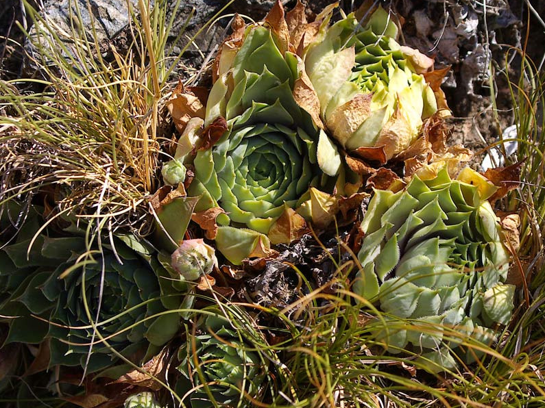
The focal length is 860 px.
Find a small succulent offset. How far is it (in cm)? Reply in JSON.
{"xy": [435, 265], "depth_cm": 26.4}
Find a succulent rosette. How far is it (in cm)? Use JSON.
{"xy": [260, 144], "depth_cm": 27.9}
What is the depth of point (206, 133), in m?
0.273
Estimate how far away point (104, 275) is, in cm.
26.8
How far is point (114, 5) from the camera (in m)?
0.309
